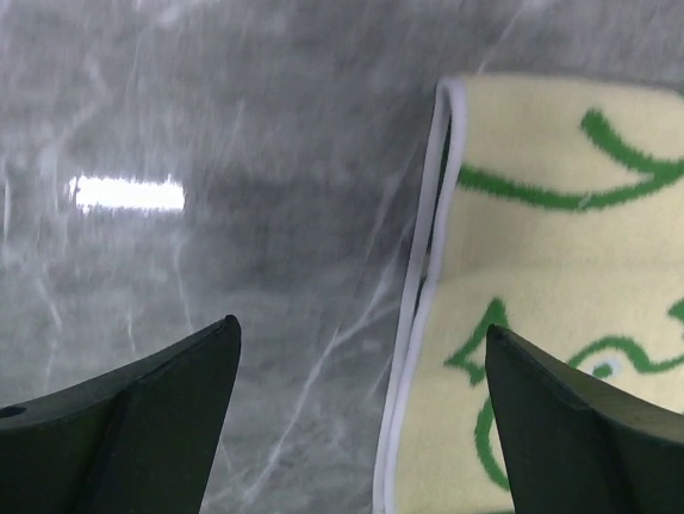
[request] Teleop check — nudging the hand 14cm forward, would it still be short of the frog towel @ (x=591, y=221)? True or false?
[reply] false
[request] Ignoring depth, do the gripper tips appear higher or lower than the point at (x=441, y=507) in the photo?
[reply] higher
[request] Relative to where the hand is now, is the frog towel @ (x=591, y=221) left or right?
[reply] right
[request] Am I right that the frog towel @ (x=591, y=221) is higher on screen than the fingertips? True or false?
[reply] true
